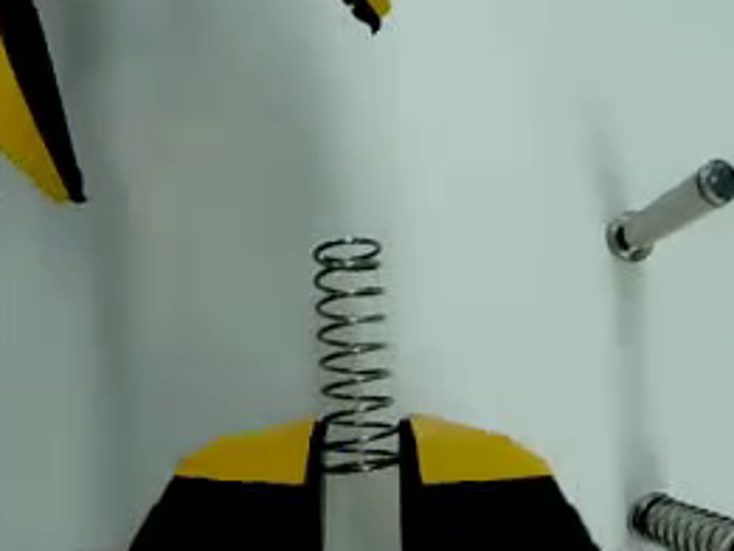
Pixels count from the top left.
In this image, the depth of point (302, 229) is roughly 18.2 centimeters.
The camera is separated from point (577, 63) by 19.3 centimeters.
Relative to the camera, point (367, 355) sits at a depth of 17.6 centimeters.
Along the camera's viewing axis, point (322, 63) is 19.2 centimeters out.
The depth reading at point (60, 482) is 16.7 centimeters.
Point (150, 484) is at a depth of 16.8 centimeters.
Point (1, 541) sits 16.3 centimeters from the camera.
